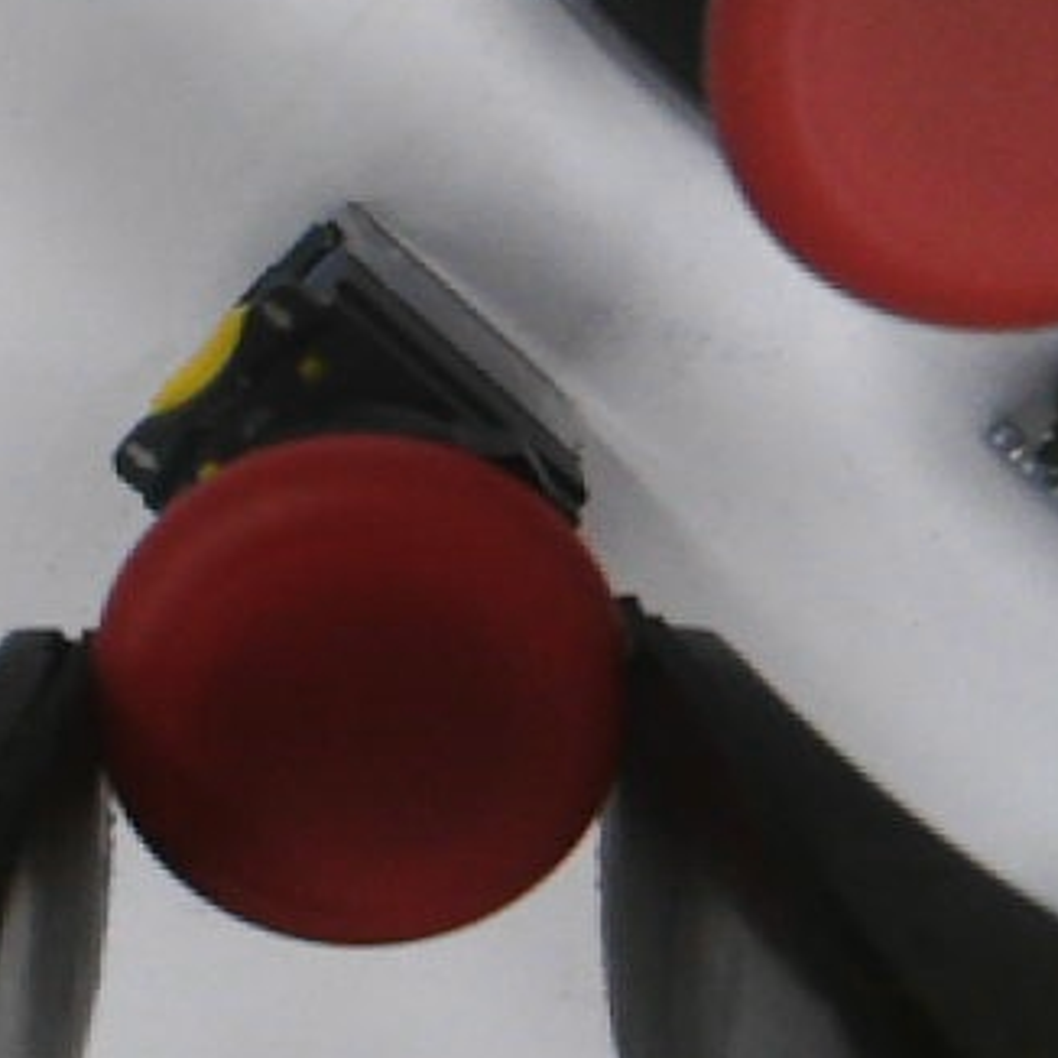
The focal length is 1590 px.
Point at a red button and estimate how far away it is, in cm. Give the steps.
Pixel: (358, 647)
Edges: (98, 689), (621, 689)
Size in pixels = 621 - 98 = 523 px
Actual size ~ 3.5 cm
Distance from the camera = focal length * actual size / size in pixels = 1590 * 3.5 / 523 = 10.6 cm
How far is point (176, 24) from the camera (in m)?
0.172
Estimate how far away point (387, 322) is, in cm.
14.6
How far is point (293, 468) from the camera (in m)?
0.108
